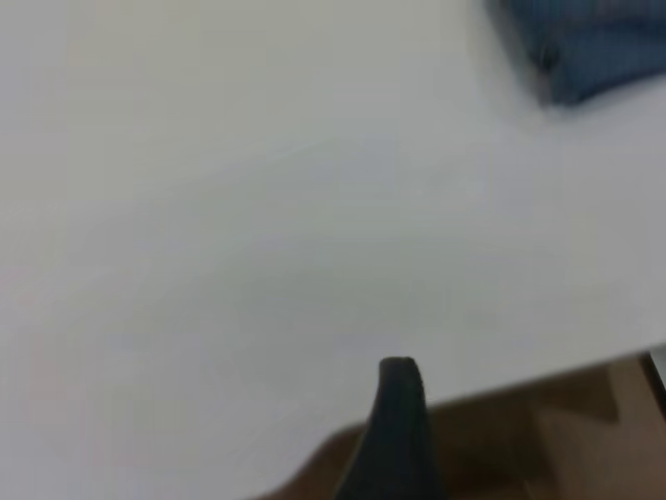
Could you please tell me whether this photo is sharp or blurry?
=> It's blurry.
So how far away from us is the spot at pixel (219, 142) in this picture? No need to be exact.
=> 0.48 m
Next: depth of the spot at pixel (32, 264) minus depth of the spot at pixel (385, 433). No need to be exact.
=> 0.34 m
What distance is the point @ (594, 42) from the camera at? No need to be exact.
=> 0.46 m
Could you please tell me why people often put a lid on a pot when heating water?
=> A lid keeps heat in, so the water boils sooner.
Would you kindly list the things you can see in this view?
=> A pale flat surface, a dark blue item, a dark gripper finger, and a brown area.
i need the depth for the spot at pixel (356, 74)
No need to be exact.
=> 0.51 m
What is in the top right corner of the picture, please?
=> Something dark blue, possibly folded cloth.
